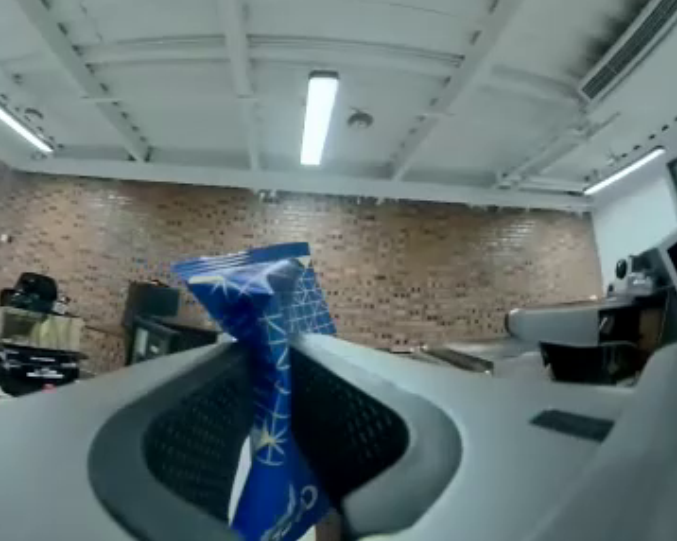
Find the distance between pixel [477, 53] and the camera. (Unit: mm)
1974
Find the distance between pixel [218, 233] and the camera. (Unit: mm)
3733
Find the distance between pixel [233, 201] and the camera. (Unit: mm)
3835
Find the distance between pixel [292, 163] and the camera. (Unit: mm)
4006
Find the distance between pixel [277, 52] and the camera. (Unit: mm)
2014
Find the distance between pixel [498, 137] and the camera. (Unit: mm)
3467
